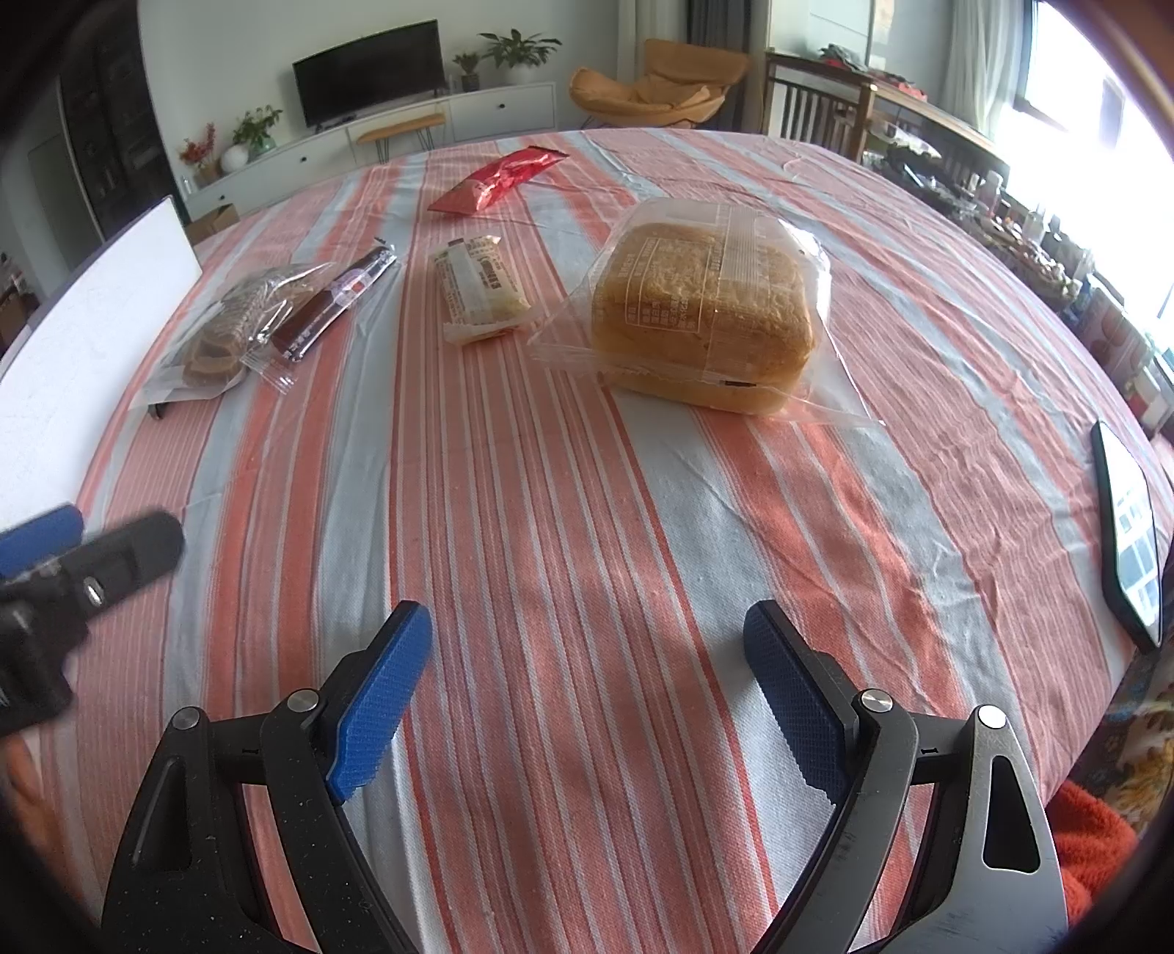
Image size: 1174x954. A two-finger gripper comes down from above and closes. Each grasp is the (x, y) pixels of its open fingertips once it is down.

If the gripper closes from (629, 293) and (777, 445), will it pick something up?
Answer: No

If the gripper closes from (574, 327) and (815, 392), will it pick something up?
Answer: Yes

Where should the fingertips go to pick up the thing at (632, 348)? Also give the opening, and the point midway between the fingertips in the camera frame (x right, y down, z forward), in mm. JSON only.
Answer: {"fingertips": [[588, 310], [820, 371]], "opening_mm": 90, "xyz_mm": [45, -54, 154]}

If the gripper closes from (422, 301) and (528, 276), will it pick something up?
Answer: Yes

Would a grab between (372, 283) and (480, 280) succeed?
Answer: No

